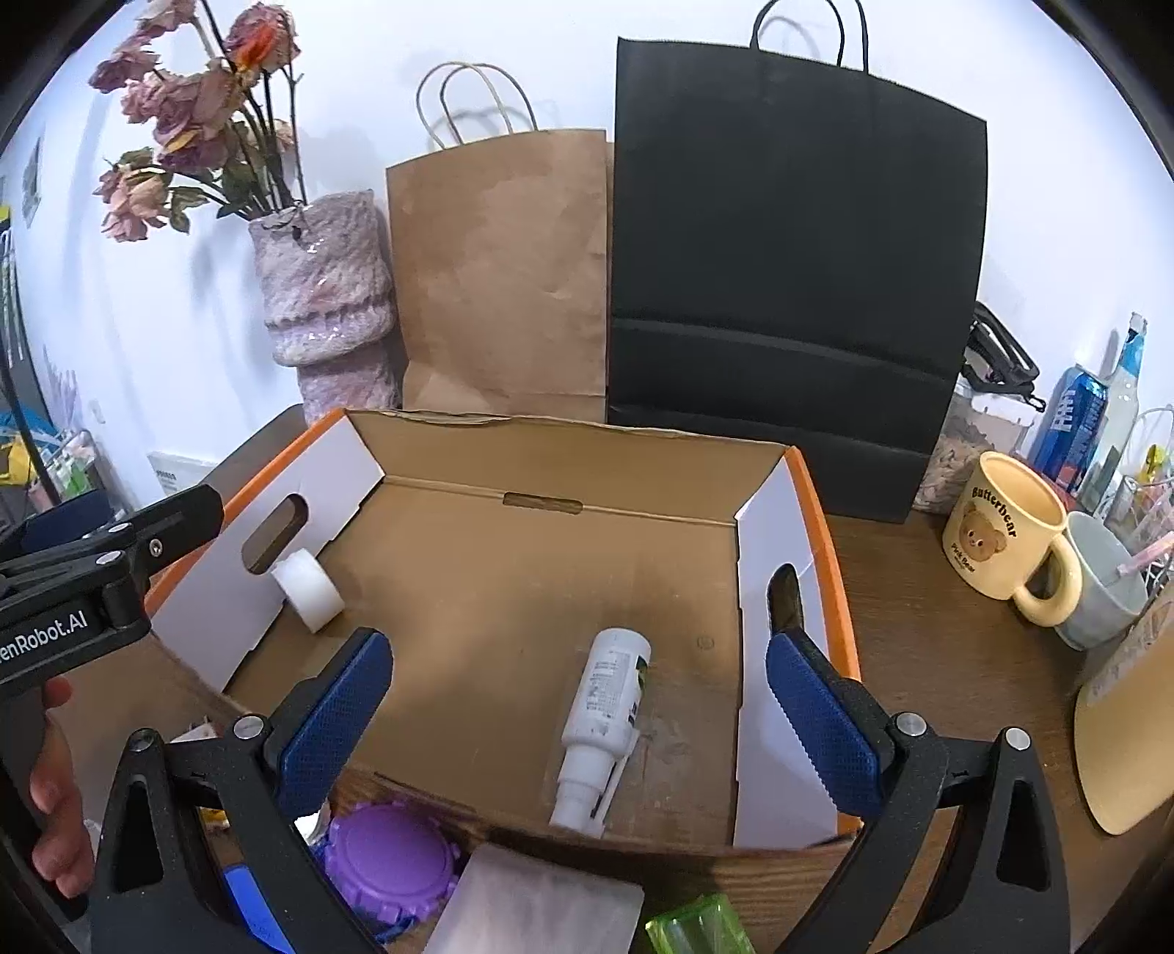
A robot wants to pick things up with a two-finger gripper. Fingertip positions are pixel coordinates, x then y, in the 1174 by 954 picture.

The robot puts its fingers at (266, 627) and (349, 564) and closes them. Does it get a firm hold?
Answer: Yes

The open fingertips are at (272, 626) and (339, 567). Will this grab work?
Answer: Yes

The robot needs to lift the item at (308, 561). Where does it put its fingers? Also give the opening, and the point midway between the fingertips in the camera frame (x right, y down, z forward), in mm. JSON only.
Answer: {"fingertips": [[271, 642], [368, 576]], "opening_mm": 74, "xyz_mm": [-151, 65, 224]}

